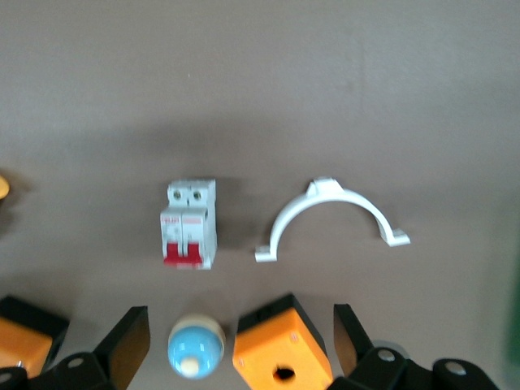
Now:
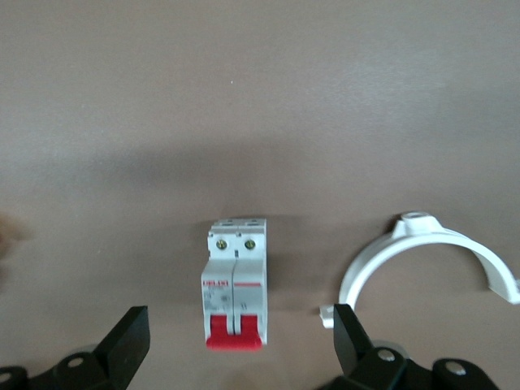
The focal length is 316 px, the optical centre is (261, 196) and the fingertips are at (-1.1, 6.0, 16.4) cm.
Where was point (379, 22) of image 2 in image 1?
[299, 34]
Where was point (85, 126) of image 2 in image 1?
[77, 105]
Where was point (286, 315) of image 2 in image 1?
[231, 253]
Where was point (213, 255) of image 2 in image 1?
[171, 203]
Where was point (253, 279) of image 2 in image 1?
[195, 216]
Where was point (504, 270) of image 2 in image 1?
[384, 222]
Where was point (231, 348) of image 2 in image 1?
[181, 265]
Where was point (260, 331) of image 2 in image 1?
[201, 255]
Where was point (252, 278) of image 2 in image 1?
[195, 216]
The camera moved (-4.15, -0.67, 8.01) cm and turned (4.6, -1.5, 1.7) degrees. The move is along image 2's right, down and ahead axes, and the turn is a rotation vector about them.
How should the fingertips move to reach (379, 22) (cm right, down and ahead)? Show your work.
Same point in image 1: (299, 34)
Lens distortion: small
With the camera's turn undone = (299, 34) rotated by (-4.6, 1.5, -1.7) degrees = (302, 63)
Shift in x = 302 - 379 = -77 px
Pixels from centre = 302 - 261 = 41 px
Depth = (focal length * move right - pixels from centre * move ahead) / shift = (316 * (-4.15) - 41 * 8.01) / (-77) = (-1311.4 - 328.41) / (-77) = -1639.81 / (-77) = 21.3 cm
Right of the camera: about 8.0 cm
Down from the camera: about -11.9 cm
From the fingertips = (right, down, depth) - fingertips = (8.0, -11.9, 21.3) - (-1.1, 6.0, 16.4) = (9.1, -17.9, 4.9) cm
Between the fingers? no
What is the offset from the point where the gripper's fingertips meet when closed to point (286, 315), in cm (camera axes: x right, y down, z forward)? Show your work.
Same point in image 1: (231, 253)
Lens distortion: small
With the camera's turn undone = (231, 253) rotated by (-4.6, 1.5, -1.7) degrees = (241, 280)
Shift in x = 241 - 286 = -45 px
Pixels from centre = 241 - 261 = -20 px
Depth = (focal length * move right - pixels from centre * move ahead) / shift = (316 * (-4.15) - (-20) * 8.01) / (-45) = (-1311.4 - (-160.2)) / (-45) = -1151.2 / (-45) = 25.6 cm
Right of the camera = (x - centre x) * depth / focal length = (286 - 261) * 25.6 / 316 = 2.0 cm
Down from the camera = (y - centre y) * depth / focal length = (315 - 196) * 25.6 / 316 = 9.6 cm
From the fingertips = (right, down, depth) - fingertips = (2.0, 9.6, 25.6) - (-1.1, 6.0, 16.4) = (3.1, 3.6, 9.2) cm
Between the fingers? no
